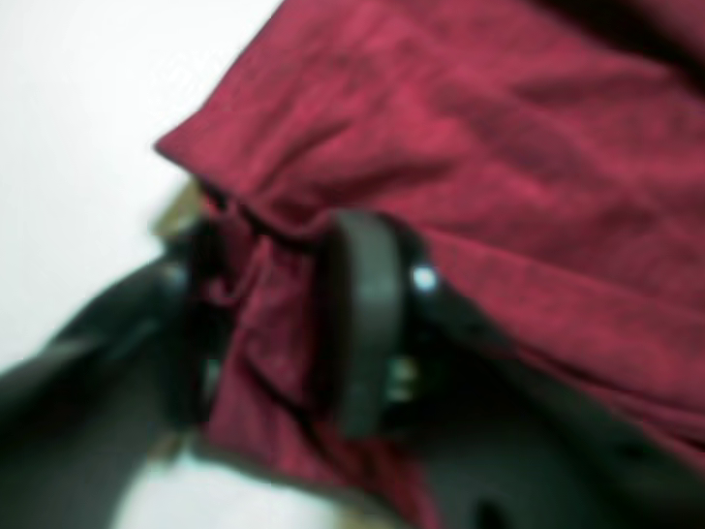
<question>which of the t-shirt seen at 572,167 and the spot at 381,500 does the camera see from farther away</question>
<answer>t-shirt seen at 572,167</answer>
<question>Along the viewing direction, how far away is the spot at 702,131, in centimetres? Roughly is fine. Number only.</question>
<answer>15</answer>
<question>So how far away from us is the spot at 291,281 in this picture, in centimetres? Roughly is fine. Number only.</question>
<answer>11</answer>
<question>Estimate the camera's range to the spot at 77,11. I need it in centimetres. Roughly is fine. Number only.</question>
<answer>13</answer>
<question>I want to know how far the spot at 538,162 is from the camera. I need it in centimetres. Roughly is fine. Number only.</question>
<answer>14</answer>
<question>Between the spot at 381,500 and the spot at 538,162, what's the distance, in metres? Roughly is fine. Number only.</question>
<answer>0.09</answer>
